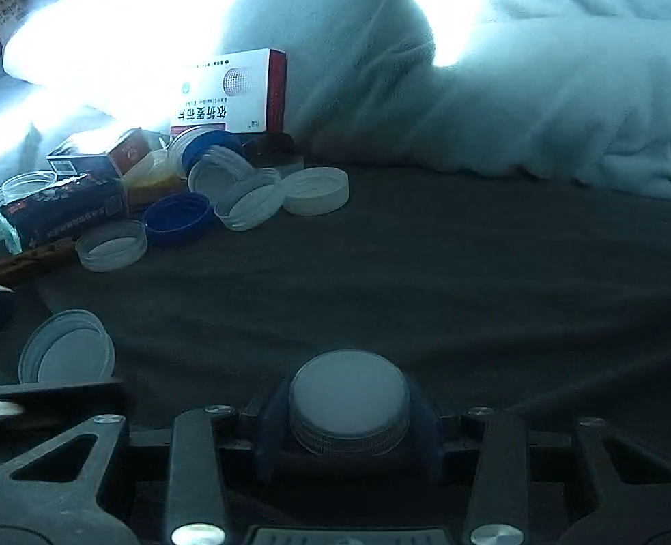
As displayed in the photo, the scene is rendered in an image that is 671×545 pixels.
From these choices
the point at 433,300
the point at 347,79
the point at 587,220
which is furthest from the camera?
the point at 347,79

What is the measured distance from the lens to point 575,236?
0.24 metres

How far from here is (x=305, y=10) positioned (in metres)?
0.34

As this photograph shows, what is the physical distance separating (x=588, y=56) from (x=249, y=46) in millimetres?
247

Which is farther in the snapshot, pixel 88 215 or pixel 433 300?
pixel 88 215

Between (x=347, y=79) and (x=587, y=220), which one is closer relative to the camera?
(x=587, y=220)

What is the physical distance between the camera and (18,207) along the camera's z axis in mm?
244

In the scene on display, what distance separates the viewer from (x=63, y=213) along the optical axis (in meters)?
0.25

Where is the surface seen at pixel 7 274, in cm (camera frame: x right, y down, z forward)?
(-16.9, 0.2, 22.4)

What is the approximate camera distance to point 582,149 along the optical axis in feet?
0.92

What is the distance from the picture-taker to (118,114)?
1.495ft

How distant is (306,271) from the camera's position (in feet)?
0.75

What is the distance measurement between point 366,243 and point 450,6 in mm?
179

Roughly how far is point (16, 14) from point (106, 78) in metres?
1.85

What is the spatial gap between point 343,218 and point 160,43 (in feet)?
1.02

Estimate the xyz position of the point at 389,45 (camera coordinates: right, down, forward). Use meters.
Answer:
(0.034, -0.146, 0.306)

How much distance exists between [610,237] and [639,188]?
2.73 inches

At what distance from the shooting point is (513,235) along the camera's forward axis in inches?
9.60

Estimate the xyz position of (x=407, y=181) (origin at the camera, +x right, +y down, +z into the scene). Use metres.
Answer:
(0.043, -0.054, 0.300)

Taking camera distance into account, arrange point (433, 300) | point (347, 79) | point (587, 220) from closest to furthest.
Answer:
1. point (433, 300)
2. point (587, 220)
3. point (347, 79)

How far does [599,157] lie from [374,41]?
6.34 inches

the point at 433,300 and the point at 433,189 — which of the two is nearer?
the point at 433,300

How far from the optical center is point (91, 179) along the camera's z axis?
273 millimetres
